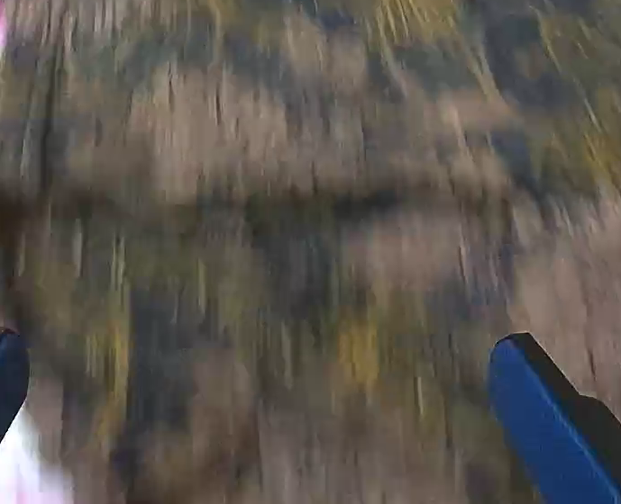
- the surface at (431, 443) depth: 14.2 centimeters
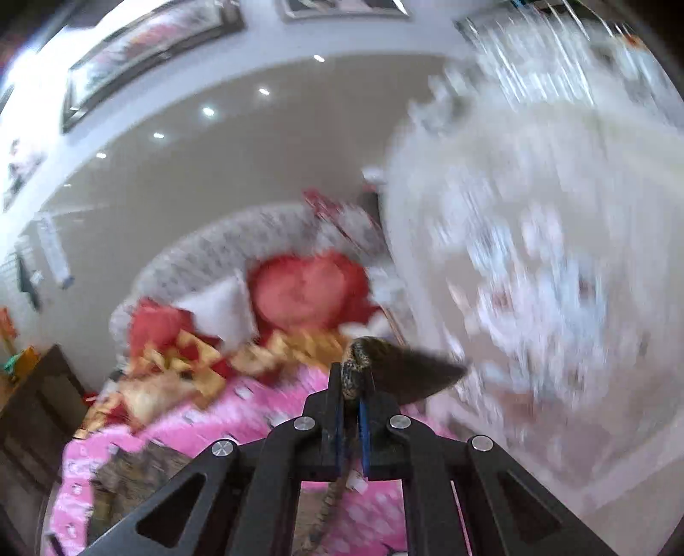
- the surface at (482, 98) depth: 17.7 centimeters
